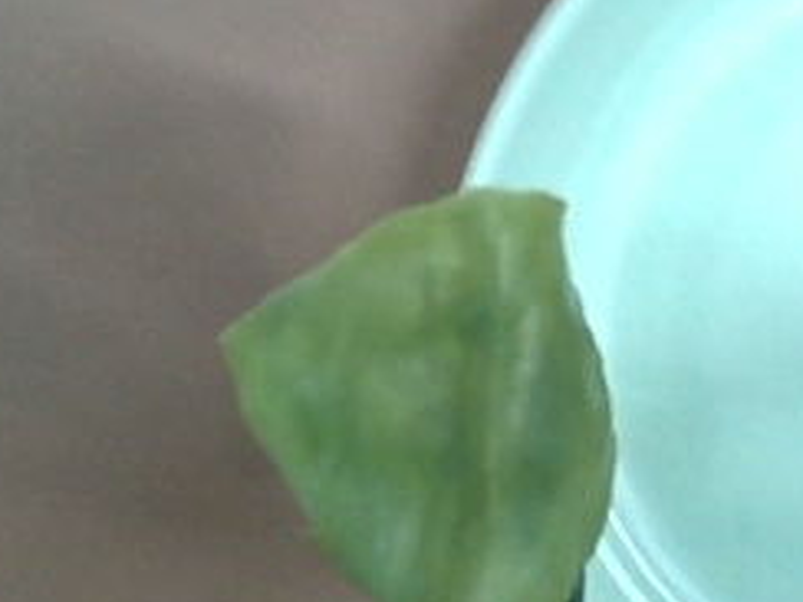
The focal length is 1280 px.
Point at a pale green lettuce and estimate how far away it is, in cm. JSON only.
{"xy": [426, 402], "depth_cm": 13.1}
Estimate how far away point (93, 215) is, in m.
0.218
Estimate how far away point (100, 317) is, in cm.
22.0
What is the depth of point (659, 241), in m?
0.215
